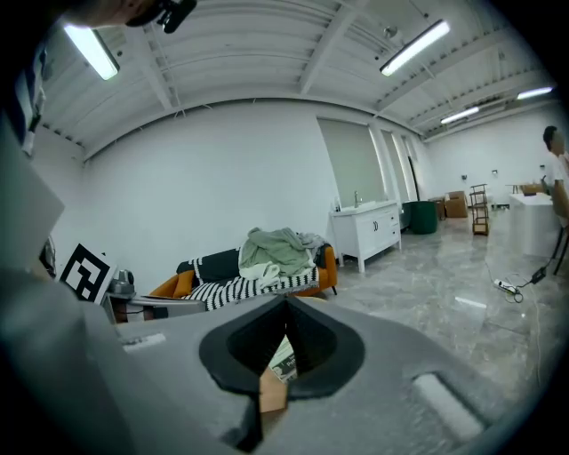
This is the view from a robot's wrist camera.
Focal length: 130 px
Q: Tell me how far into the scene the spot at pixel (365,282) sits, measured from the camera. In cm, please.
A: 128.7 cm
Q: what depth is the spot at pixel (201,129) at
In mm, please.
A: 1385 mm
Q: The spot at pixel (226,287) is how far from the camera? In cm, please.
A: 107.3 cm
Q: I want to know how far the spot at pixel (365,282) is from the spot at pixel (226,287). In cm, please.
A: 141.6 cm
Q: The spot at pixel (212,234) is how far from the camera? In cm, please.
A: 146.4 cm
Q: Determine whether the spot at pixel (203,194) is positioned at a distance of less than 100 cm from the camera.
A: no
